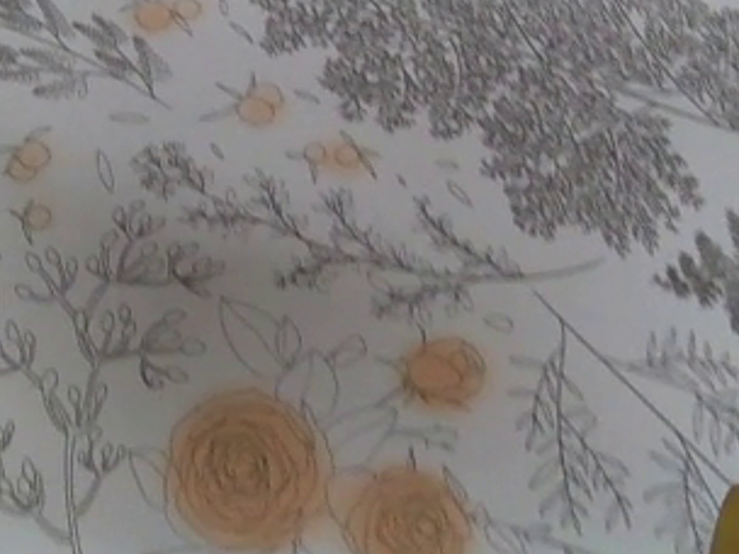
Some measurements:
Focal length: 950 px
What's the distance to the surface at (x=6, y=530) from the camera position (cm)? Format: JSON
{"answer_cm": 22.3}
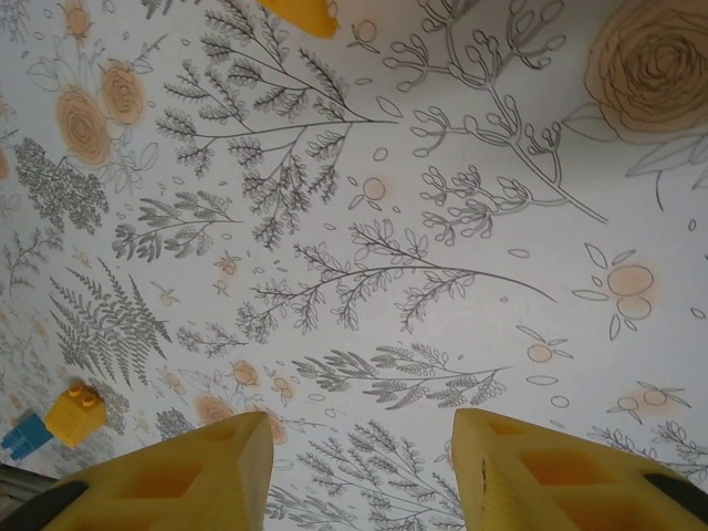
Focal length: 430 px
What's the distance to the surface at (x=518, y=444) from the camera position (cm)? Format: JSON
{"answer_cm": 7.3}
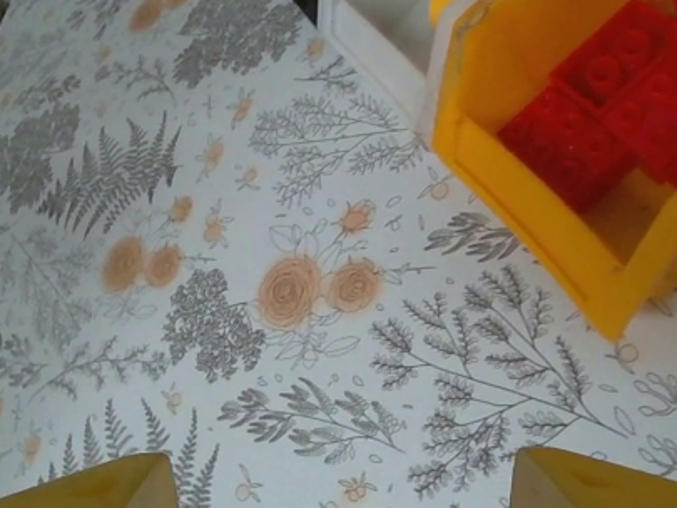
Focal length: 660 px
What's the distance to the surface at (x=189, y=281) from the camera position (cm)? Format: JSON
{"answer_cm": 40.1}
